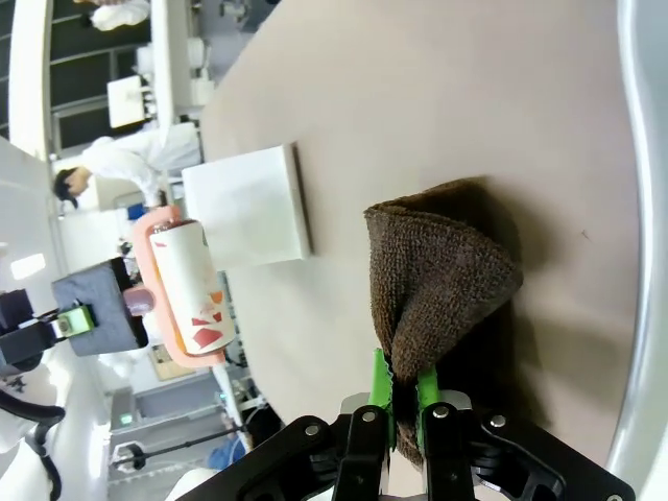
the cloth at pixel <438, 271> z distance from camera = 0.12 m
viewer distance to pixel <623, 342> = 0.11 m
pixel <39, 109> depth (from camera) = 4.17 m
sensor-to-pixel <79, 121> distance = 4.83 m
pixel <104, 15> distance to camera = 3.64 m
